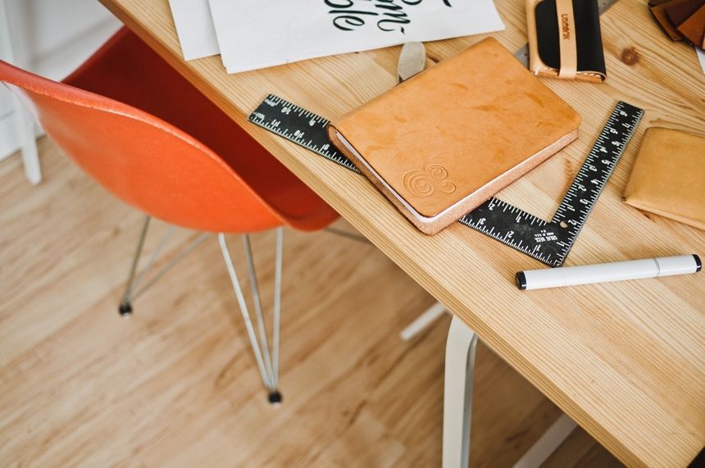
how wide the black ruler is? [centimetres]
17.5

check: width of the leather notebook cover @ <456, 134> < 20 cm?
yes

How long is it, the black ruler? [centimetres]
32.8

The length of the embossed swirl logo on notebook is what? [centimetres]
4.4

